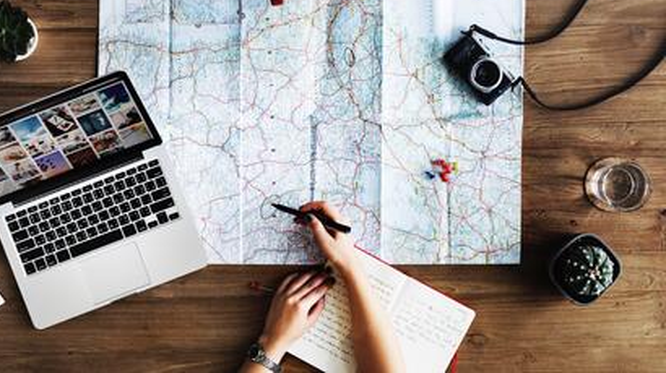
Operator: How long is it, the black camera at 478,68? In meters, please. Just the number.
Robot: 0.11
Operator: will need to grip the silver laptop at 82,198, how wide is it
In meters, please. Just the number.
Robot: 0.32
Operator: What size is the laptop keyboard at 91,216 along its longest edge? In meters, please. Just the number.
Robot: 0.27
Operator: Check the length of the black pen at 315,214. In meters, please. Just the number.
Robot: 0.14
Operator: From the camera, how far is the laptop keyboard at 91,216? In meters, please. Just the number.
Robot: 1.85
